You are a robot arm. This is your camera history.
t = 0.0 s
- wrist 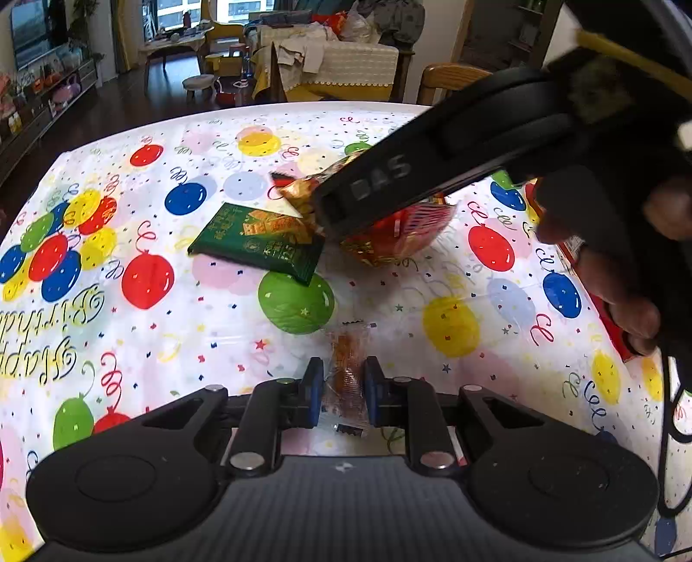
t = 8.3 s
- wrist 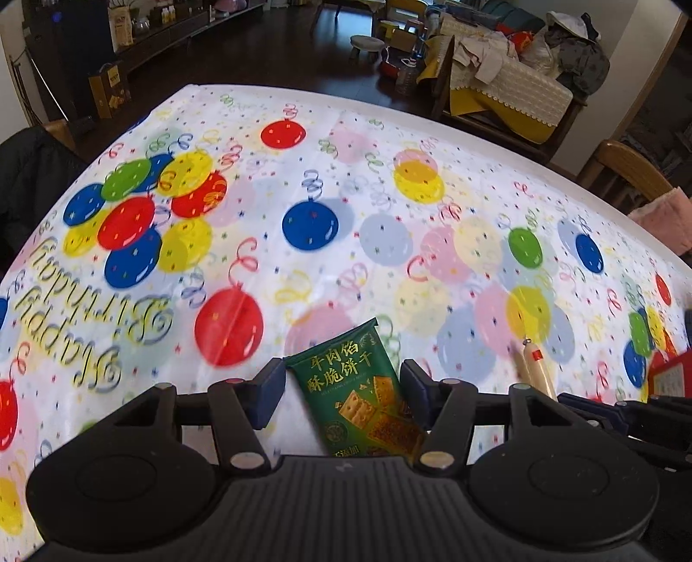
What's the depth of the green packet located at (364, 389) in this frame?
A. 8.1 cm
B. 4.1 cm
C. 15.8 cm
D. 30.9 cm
C
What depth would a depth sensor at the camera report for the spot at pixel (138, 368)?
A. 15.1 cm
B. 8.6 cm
A
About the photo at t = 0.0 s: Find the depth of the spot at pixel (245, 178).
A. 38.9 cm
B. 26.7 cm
B
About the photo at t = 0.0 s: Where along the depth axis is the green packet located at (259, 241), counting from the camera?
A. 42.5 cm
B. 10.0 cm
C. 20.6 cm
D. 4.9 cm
C
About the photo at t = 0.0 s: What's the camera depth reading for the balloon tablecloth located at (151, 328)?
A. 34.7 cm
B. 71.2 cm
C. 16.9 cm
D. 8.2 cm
C
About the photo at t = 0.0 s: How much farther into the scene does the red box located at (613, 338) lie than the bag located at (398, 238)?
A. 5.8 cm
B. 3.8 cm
B
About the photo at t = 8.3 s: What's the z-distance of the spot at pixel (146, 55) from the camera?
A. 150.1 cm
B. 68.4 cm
A
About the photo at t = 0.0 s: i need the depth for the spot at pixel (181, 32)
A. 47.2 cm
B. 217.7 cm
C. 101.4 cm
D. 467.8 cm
B
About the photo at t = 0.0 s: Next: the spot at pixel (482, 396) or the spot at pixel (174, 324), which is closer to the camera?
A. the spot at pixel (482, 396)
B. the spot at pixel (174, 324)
A
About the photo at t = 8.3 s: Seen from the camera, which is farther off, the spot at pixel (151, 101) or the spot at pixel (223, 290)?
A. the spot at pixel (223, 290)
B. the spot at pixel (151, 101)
B
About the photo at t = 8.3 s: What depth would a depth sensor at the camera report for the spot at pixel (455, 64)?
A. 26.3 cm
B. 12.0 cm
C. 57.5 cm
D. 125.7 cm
D
